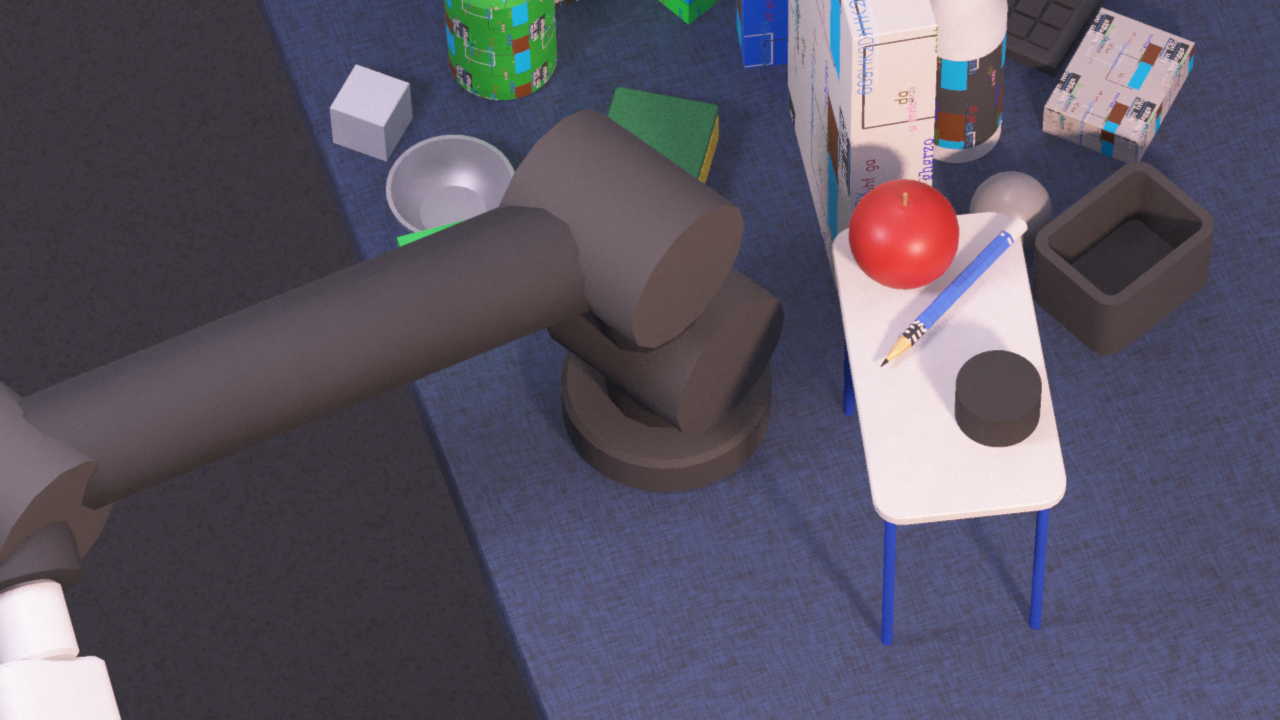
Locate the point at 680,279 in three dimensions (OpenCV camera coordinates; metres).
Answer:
(0.024, -0.048, 3.439)

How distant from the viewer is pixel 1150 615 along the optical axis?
358.2 centimetres

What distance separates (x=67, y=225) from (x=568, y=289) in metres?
1.262

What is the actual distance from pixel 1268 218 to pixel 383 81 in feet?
1.922

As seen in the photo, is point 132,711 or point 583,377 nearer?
point 583,377

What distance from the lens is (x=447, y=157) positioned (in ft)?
12.371

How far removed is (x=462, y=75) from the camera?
380.7cm

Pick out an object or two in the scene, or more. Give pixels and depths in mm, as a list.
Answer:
- bowl (446, 181): 3775 mm
- box (1118, 86): 3781 mm

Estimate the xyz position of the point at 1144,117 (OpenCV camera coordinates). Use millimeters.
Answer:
(330, -159, 3766)

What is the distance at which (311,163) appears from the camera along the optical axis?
15.261ft

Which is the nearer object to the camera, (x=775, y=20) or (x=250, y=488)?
(x=775, y=20)

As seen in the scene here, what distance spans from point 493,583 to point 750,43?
43.6cm

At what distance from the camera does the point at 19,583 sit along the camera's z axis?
3.387 meters

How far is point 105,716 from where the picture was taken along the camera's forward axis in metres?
3.394

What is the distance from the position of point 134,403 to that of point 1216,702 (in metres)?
0.695

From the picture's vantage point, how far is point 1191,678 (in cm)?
355.6

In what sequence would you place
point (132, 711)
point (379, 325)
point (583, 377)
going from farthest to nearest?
point (132, 711) > point (583, 377) > point (379, 325)

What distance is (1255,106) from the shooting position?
3804 mm
